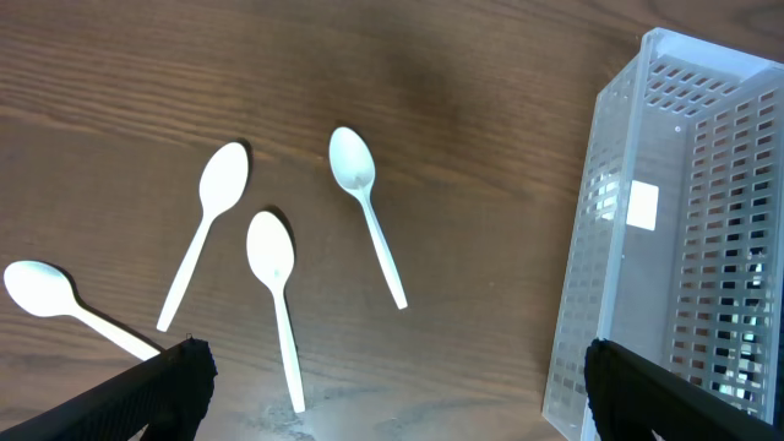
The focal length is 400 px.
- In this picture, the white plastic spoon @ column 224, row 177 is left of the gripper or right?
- My answer: left.
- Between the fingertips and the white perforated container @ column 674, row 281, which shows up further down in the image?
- In the image, the fingertips appear further down.
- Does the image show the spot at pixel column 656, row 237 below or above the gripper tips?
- The spot at pixel column 656, row 237 appears above the gripper tips in the image.
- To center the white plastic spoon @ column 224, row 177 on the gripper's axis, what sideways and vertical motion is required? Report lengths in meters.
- The in-plane displacement from the gripper axis to the white plastic spoon @ column 224, row 177 amounts to 0.149 m to the left and 0.045 m down.
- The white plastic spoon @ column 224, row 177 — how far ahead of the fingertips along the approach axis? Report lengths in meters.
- 0.257 m along the approach axis.
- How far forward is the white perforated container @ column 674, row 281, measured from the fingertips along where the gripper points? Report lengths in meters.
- About 0.241 m, forward only.
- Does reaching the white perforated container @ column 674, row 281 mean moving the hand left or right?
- I'm going with right.
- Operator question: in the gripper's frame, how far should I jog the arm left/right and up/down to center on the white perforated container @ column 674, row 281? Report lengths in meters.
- Shift 0.265 m to the right and 0.143 m down.
